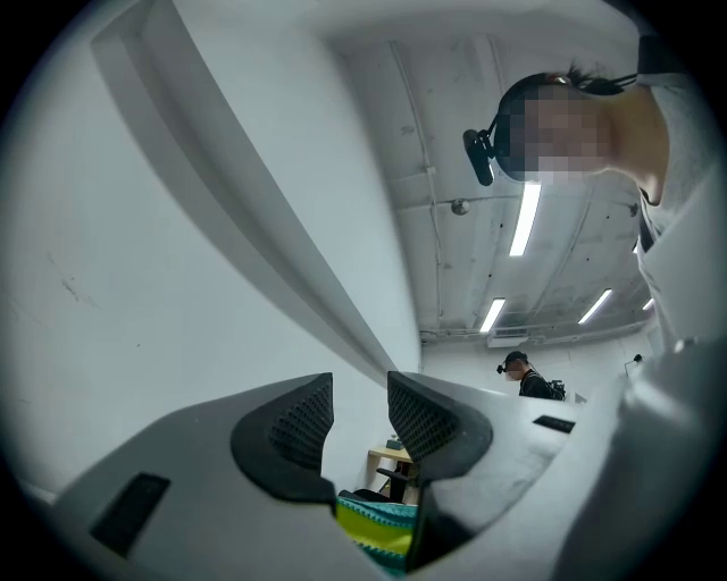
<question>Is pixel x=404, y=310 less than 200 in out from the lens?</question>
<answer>Yep.</answer>
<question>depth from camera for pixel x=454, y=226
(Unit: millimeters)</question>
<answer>2112 mm.</answer>
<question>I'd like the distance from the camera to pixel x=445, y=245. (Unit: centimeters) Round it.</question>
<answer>238 cm.</answer>
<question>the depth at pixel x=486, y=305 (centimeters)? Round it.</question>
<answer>322 cm.</answer>
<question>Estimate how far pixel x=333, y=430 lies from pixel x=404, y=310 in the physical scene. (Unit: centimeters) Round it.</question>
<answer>148 cm.</answer>
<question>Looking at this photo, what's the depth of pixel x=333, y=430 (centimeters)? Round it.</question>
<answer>75 cm.</answer>
